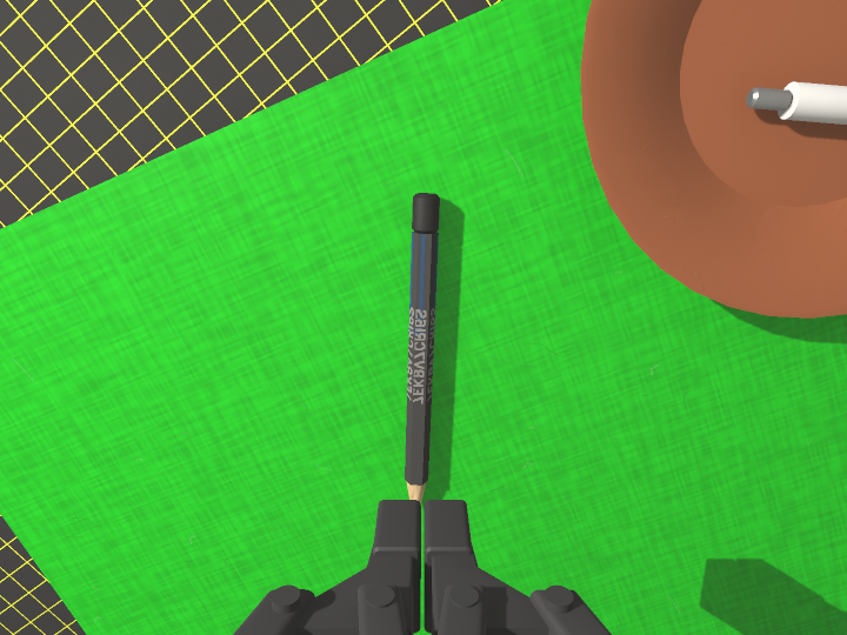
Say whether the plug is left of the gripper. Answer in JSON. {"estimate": false}
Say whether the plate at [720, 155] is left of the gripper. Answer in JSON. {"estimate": false}
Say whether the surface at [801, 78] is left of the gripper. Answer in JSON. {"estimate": false}
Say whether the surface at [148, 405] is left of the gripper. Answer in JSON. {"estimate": true}
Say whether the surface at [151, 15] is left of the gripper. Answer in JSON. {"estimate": true}
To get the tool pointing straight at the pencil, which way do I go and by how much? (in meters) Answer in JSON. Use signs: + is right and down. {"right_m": 0.000, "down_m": -0.020}
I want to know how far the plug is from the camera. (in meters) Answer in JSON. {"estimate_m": 0.163}
